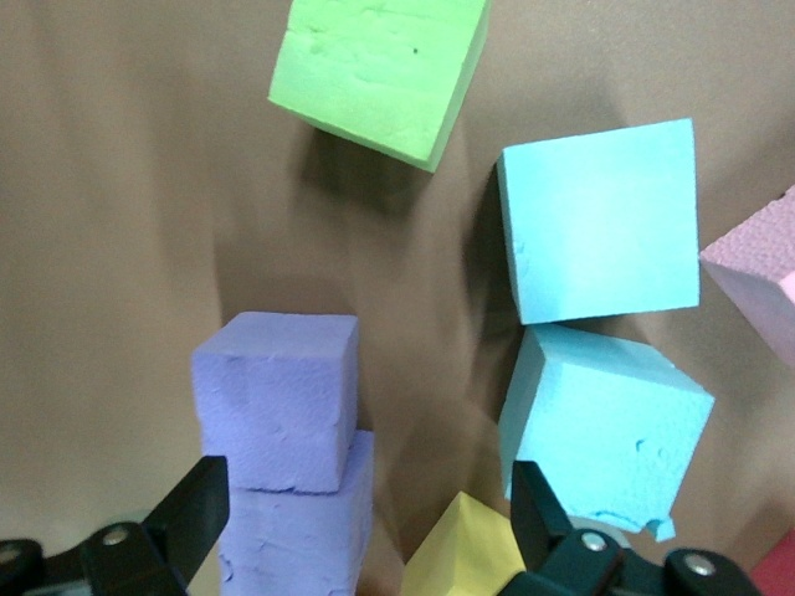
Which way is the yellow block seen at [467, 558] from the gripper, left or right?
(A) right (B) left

A

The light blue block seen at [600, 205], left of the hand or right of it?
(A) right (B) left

A

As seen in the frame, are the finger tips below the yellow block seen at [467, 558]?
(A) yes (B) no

B

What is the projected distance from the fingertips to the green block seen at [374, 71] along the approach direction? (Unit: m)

0.006m

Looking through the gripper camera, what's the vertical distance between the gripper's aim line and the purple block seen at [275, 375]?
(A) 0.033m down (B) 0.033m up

B

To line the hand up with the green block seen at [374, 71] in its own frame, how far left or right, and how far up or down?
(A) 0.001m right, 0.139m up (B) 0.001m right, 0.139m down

A

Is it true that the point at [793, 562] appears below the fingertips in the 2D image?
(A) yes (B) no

A

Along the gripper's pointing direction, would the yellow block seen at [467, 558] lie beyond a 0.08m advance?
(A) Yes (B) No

B

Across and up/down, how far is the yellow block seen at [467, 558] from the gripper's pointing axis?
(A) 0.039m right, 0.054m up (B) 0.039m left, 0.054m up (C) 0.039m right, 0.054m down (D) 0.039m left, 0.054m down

C

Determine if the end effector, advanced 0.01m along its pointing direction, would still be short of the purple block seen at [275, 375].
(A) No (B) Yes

B

